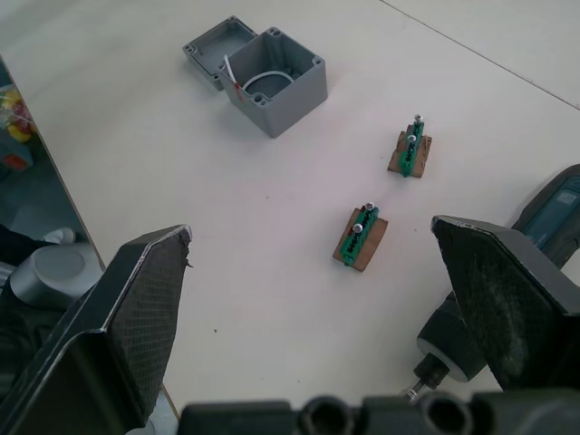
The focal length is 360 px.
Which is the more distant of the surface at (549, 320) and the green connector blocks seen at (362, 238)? Of the surface at (549, 320) and the green connector blocks seen at (362, 238), the more remote from the camera is the green connector blocks seen at (362, 238).
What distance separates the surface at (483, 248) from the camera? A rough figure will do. The depth of the surface at (483, 248) is 8cm.
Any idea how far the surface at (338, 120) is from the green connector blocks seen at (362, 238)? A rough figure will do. The straight-line distance between the surface at (338, 120) and the green connector blocks seen at (362, 238) is 13cm.
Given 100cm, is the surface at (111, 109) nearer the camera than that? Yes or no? Yes.
